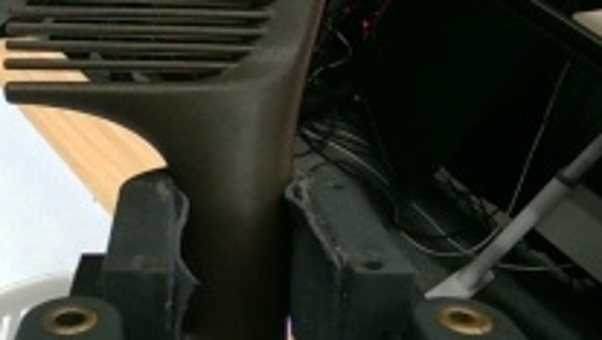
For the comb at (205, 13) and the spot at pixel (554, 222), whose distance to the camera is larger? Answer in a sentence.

Seen from the camera, of the comb at (205, 13) and the spot at pixel (554, 222) the further one is the spot at pixel (554, 222).

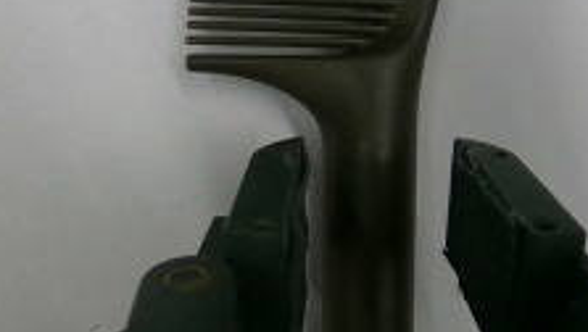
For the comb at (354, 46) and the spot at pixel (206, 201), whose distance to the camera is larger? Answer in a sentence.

Seen from the camera, of the comb at (354, 46) and the spot at pixel (206, 201) the further one is the spot at pixel (206, 201).

